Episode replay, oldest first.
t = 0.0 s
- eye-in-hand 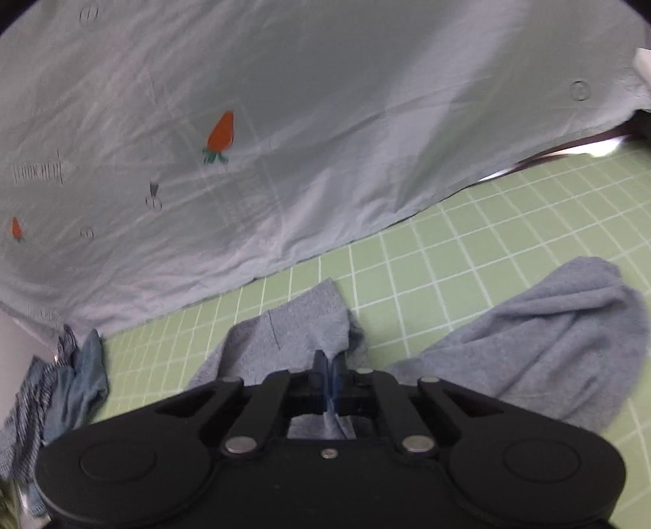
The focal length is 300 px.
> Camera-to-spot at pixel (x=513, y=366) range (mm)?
156
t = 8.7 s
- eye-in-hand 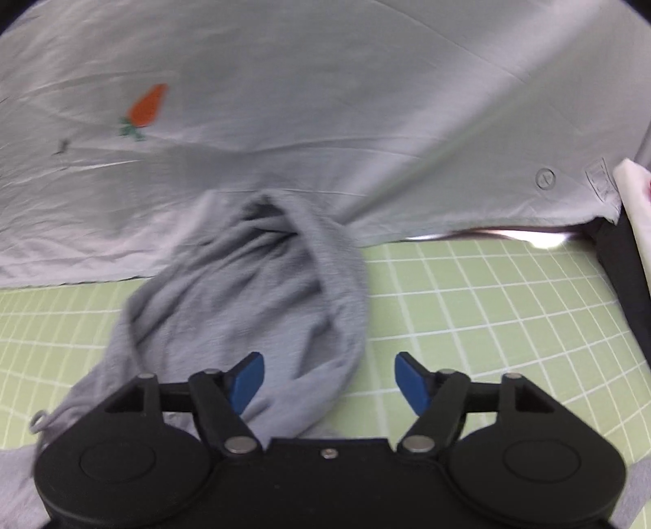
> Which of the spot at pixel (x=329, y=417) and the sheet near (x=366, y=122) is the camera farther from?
sheet near (x=366, y=122)
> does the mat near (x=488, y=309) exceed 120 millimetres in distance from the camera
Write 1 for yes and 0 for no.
1
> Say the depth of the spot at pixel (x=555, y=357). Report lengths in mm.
204
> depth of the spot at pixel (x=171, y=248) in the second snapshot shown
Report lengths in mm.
293
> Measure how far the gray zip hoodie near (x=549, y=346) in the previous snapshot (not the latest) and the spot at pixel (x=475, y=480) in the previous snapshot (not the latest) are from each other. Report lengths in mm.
150
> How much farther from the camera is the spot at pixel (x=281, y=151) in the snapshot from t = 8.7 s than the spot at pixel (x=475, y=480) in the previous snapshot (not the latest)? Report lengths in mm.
224
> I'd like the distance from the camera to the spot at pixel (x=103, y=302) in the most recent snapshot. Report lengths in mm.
246
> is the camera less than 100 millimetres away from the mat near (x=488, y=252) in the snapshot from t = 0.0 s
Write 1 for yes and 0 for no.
0
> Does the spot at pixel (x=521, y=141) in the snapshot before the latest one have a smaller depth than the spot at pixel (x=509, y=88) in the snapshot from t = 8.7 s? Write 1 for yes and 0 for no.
0
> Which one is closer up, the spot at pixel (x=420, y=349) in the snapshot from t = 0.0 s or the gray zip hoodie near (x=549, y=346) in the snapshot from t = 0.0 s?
gray zip hoodie near (x=549, y=346) in the snapshot from t = 0.0 s
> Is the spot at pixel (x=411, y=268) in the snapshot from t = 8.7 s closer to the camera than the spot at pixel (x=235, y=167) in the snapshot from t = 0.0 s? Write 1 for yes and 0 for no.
1
